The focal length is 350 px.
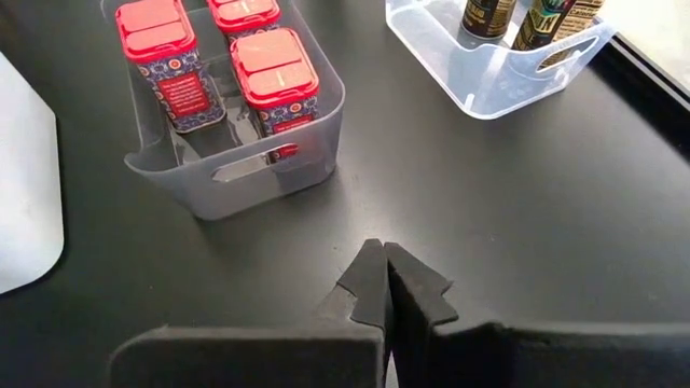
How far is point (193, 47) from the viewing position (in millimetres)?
260

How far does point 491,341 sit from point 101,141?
377 millimetres

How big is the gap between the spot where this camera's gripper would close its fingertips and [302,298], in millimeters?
157

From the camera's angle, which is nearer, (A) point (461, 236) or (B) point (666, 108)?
(A) point (461, 236)

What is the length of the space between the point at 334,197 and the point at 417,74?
0.167 metres

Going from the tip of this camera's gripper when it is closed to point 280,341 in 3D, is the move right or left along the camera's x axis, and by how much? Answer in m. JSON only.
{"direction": "left", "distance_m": 0.017}

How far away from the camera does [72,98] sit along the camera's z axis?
13.64 inches

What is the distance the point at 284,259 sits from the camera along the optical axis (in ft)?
0.866

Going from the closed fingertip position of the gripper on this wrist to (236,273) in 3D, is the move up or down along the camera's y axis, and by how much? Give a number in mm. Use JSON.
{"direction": "down", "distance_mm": 37}

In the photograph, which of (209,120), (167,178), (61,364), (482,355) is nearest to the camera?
(482,355)

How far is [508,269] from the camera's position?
0.850 feet

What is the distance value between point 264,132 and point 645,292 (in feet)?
0.982

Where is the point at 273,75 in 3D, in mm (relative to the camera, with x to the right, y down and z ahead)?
(-50, -80, 231)

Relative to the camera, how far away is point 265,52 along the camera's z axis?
24.0 cm

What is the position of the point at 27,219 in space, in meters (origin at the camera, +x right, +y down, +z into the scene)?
(-0.214, 0.014, 0.230)

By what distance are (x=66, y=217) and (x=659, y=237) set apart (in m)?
0.471

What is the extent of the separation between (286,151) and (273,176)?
0.097 ft

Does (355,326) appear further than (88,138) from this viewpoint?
No

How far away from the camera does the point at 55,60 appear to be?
1.226ft

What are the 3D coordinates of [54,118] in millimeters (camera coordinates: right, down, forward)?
(-275, -74, 323)

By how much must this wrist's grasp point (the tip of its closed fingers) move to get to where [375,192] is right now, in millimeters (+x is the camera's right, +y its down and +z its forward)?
(11, -23, 184)

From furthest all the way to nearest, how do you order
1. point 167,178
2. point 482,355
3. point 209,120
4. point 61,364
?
point 209,120, point 61,364, point 167,178, point 482,355

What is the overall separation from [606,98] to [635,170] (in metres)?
0.087

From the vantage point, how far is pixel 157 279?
25.6cm

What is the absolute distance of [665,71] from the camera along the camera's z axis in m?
0.332

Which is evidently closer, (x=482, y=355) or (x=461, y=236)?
(x=482, y=355)

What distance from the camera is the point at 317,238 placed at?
0.894 feet
